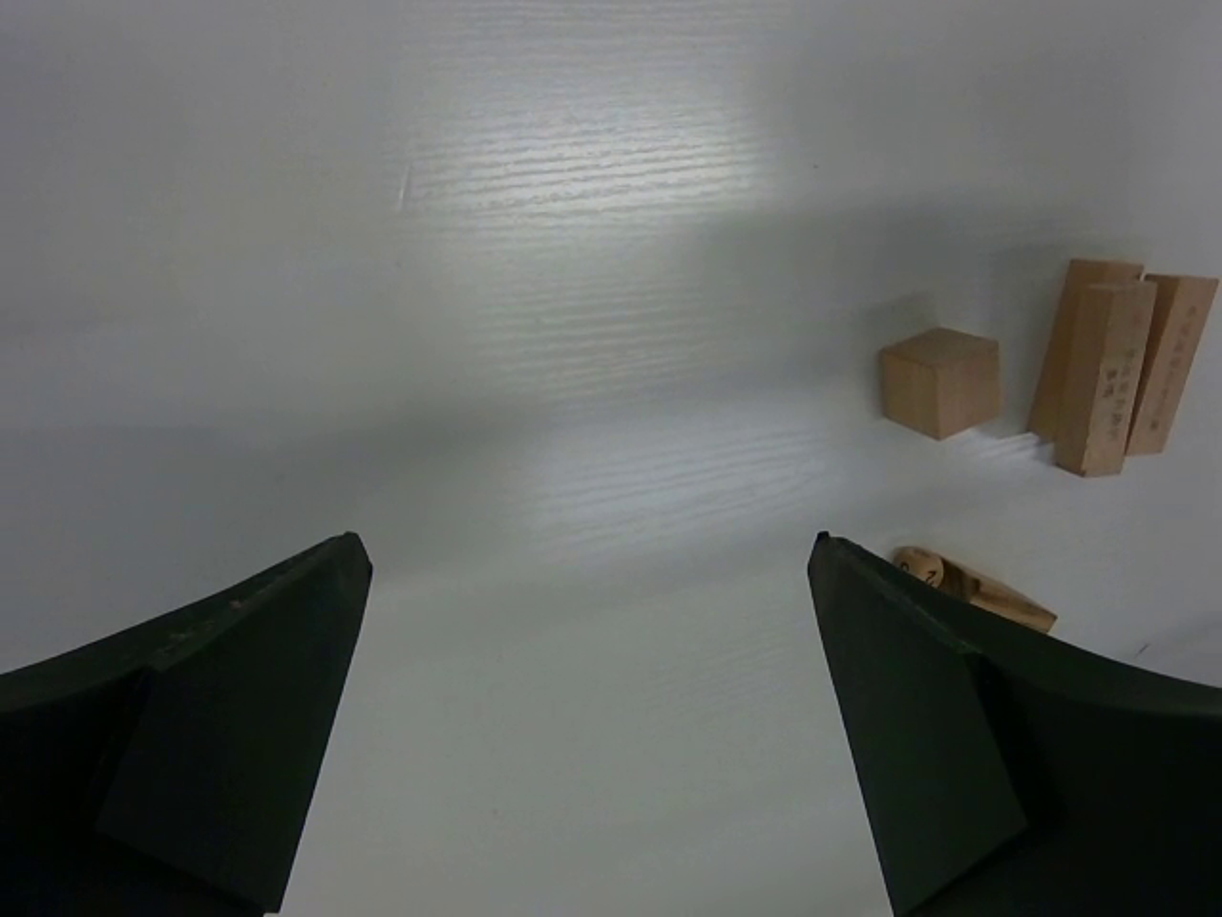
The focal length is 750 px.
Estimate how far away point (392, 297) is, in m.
0.215
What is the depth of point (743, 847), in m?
0.353
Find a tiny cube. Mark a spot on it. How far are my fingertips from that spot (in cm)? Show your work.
Where the fingertips would meet: at (584, 552), depth ≈ 14.9 cm
Tiny cube: at (940, 373), depth ≈ 26.1 cm
Ahead = object depth − fingertip depth = 26.1 − 14.9 = 11.2 cm
Right of the fingertips ≈ 12.0 cm
Down from the fingertips ≈ -4.9 cm
Straight-line distance = √(ahead² + right² + down²) = √(11.2² + 12.0² + (-4.9)²) = 17.1 cm
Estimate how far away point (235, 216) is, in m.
0.194
